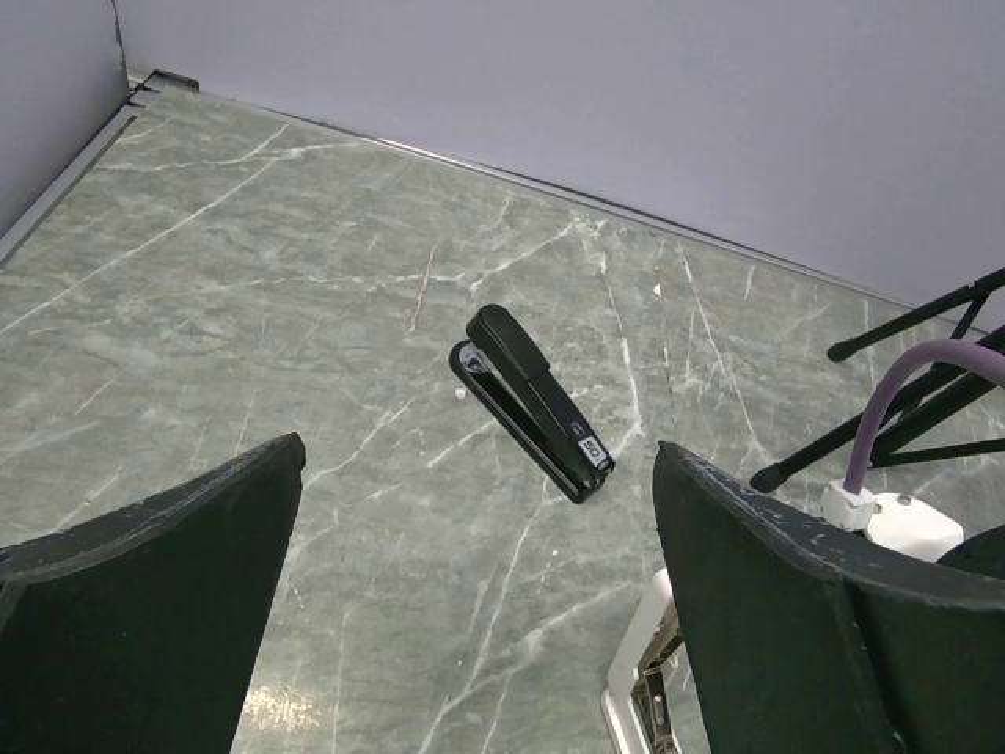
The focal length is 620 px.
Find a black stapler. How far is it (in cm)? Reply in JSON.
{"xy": [528, 401], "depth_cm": 43.3}
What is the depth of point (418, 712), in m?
0.329
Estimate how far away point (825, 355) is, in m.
0.622
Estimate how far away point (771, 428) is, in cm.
53.8
